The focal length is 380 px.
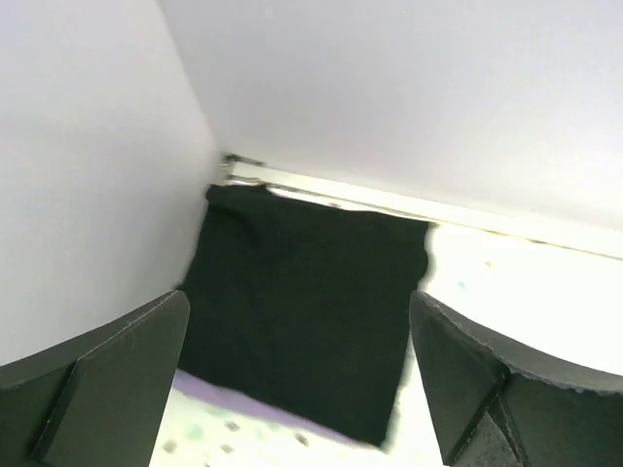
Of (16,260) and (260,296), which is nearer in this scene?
(16,260)

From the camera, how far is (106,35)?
271mm

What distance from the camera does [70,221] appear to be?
0.275 metres

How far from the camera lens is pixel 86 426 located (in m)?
0.081

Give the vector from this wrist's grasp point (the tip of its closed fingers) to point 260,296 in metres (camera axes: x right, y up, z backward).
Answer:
(-0.052, -0.038, -0.251)

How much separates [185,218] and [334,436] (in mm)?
287

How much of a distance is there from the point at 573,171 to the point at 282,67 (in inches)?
11.92

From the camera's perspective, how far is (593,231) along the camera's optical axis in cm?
45.0

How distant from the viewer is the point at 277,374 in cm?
37.0

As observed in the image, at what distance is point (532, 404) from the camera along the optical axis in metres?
0.065

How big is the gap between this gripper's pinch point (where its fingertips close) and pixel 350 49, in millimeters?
244

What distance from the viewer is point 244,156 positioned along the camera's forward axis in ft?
1.647

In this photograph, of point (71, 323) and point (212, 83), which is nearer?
point (71, 323)

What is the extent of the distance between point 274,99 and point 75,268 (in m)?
0.240

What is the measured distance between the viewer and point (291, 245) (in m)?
0.412

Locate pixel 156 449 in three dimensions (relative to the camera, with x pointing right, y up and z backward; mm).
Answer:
(-161, -211, -373)

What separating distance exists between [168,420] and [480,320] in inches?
13.48

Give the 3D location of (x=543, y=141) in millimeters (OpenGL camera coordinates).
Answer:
(210, 88, -349)

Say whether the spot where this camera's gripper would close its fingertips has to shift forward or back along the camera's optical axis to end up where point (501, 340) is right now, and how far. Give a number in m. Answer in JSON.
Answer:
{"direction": "back", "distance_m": 0.055}

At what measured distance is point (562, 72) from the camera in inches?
11.11

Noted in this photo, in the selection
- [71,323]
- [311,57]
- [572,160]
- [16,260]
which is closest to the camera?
[16,260]

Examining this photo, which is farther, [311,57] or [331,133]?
[331,133]

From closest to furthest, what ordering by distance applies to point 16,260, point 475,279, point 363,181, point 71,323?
point 16,260 → point 71,323 → point 475,279 → point 363,181

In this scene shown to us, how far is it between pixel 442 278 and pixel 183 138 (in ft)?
1.061

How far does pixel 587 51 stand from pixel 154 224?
1.285 feet

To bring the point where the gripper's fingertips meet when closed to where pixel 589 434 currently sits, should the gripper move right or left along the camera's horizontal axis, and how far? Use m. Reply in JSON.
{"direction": "right", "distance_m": 0.047}

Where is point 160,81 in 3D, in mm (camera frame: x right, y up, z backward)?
(-144, 142, -344)
